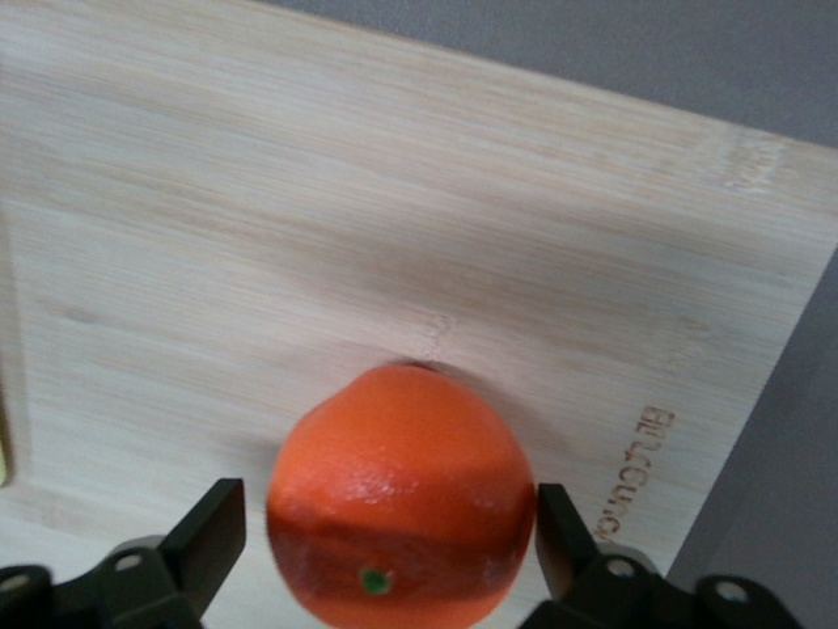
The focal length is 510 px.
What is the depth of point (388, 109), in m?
0.144
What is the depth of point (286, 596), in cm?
20.1
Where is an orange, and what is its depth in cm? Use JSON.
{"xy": [402, 492], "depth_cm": 12.2}
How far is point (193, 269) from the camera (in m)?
0.163
